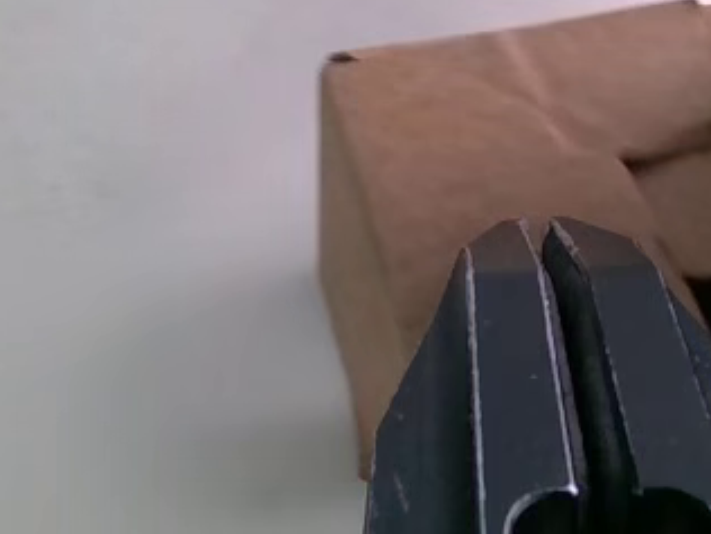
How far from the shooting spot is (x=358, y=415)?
139 millimetres

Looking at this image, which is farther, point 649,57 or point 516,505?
point 649,57

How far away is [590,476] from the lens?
63 millimetres

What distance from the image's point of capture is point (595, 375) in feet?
0.22

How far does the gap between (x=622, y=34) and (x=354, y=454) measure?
0.257ft

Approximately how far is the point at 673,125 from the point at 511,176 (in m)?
0.02

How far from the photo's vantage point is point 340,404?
14.9cm

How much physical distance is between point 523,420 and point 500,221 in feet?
0.12

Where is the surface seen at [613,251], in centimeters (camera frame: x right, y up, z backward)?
(2.5, 0.2, -8.4)

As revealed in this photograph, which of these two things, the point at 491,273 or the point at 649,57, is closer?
the point at 491,273

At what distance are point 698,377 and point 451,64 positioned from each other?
0.06 meters

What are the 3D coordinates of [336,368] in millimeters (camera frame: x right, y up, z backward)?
(-3, -17, -152)

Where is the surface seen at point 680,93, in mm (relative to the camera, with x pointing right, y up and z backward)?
(44, 23, -113)

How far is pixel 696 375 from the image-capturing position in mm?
66

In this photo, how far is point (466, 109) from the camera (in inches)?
4.37

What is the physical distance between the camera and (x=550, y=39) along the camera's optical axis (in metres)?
0.12

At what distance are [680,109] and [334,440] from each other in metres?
0.08

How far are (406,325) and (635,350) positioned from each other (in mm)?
34

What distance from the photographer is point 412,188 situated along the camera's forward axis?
10.7 centimetres

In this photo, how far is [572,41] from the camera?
0.386 ft
